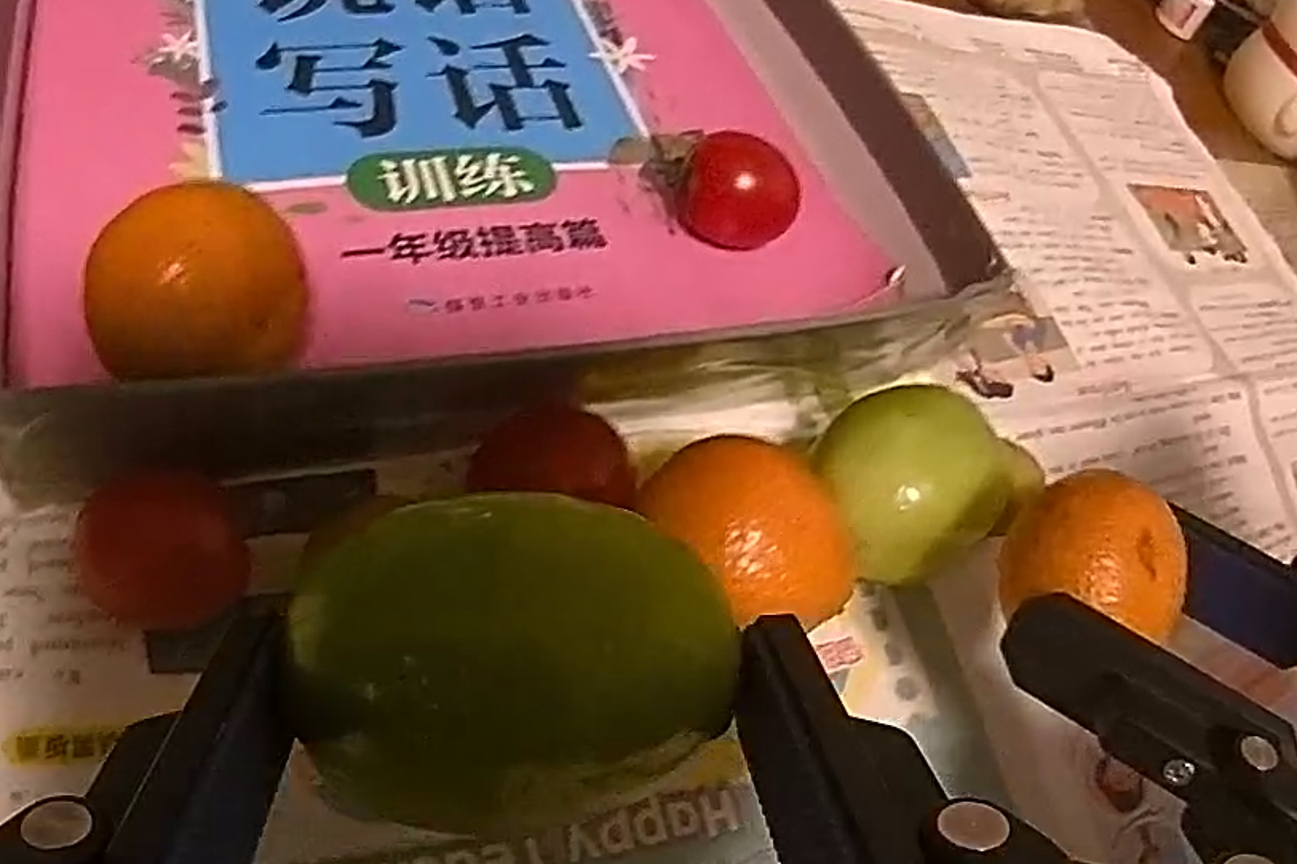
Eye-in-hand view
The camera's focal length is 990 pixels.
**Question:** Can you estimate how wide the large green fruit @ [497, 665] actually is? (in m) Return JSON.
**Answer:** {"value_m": 0.051}

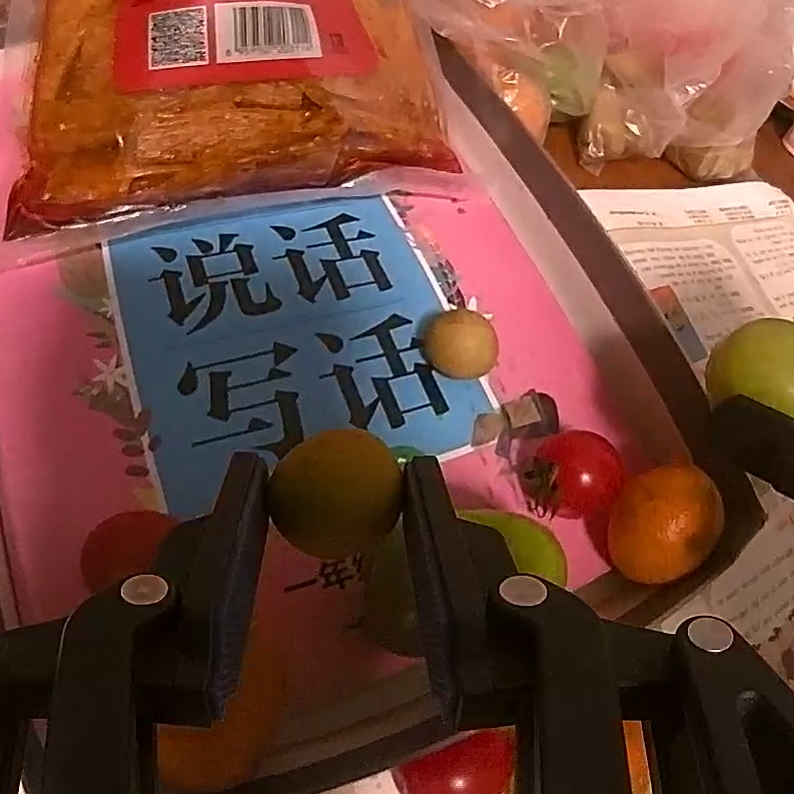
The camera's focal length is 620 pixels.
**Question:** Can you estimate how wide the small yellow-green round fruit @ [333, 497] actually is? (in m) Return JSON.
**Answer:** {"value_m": 0.027}

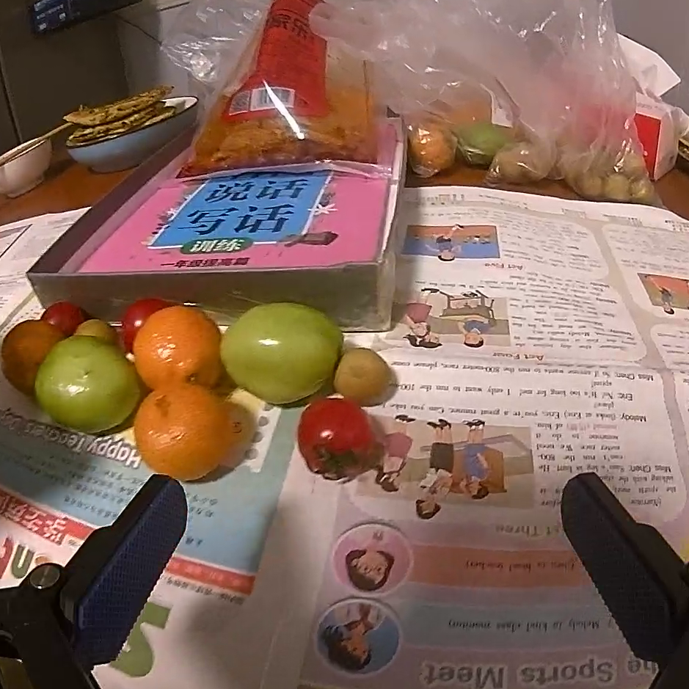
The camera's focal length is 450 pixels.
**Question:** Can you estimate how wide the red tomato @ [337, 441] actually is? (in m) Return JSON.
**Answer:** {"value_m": 0.028}

